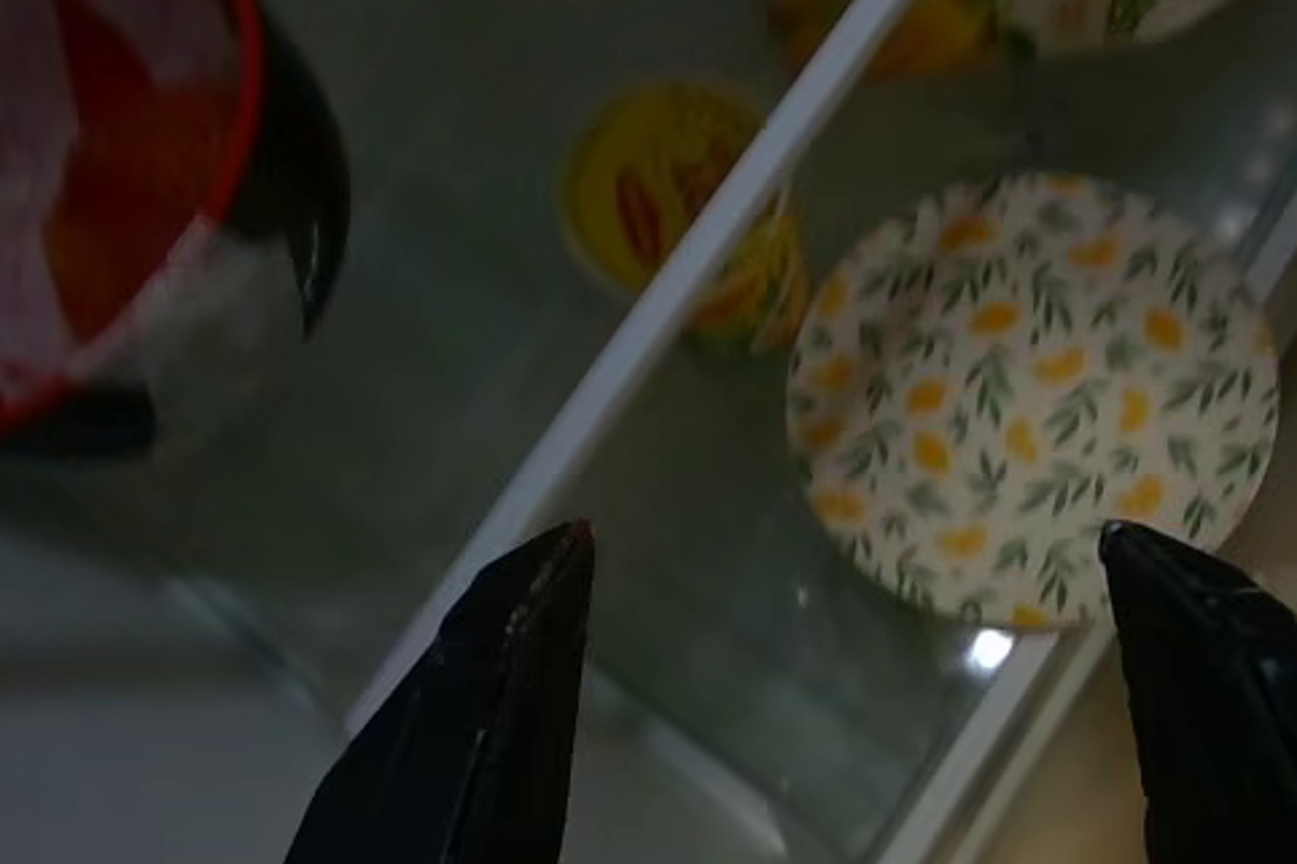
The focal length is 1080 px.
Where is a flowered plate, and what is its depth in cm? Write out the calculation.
Location: (1037, 405)
Endpoints: (819, 521), (1238, 273)
Span in the image = √((1238 - 819)² + (521 - 273)²) = 487 px
Real span ≈ 12.4 cm
Distance from the camera = focal length × real span / span in the image = 1080 × 12.4 / 487 = 27.5 cm
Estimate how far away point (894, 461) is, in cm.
28.5
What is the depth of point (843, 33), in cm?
19.1
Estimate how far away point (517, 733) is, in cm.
7.9
